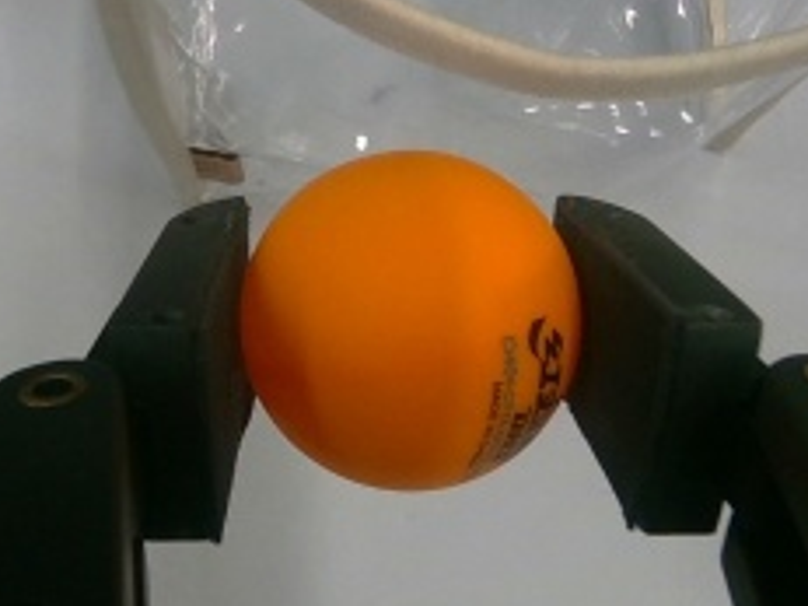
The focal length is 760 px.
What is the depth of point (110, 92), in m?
0.327
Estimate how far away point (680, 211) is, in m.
0.317
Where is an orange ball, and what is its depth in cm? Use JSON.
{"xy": [407, 292], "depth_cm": 8.5}
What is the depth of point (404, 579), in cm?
30.0
